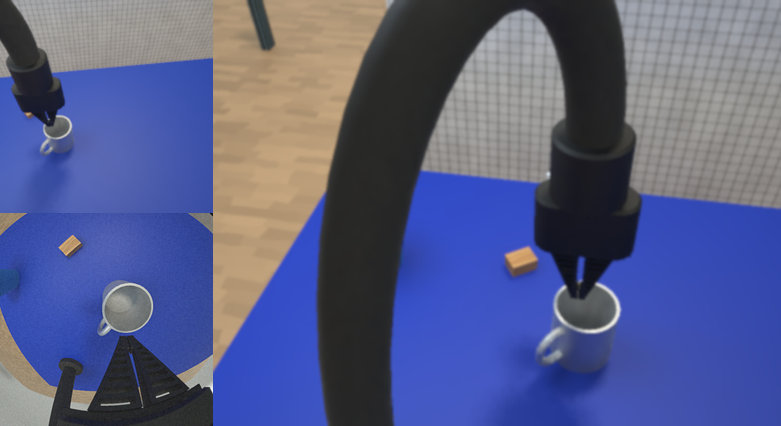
<question>Tell me how far into the scene the block at x=70, y=246 sits, measured from the camera. Measure in m.</question>
<answer>0.125 metres</answer>
<question>What distance separates the cup at x=8, y=285 from the camera? Measure in m.</question>
<answer>0.118 metres</answer>
<question>the depth at the mug at x=124, y=307? Measure in m.</question>
<answer>0.200 metres</answer>
<question>camera to the spot at pixel x=46, y=244 distance pls
Measure in m.</question>
<answer>0.127 metres</answer>
<question>Tell me which of the spot at pixel x=29, y=295 and the spot at pixel x=19, y=329 sits nearer to the lens.</question>
<answer>The spot at pixel x=29, y=295</answer>
<question>Which would the camera see as farther away: the spot at pixel x=105, y=248 or the spot at pixel x=23, y=317?</question>
<answer>The spot at pixel x=23, y=317</answer>
<question>depth from camera for the spot at pixel x=106, y=280
Measure in m.</question>
<answer>0.176 metres</answer>
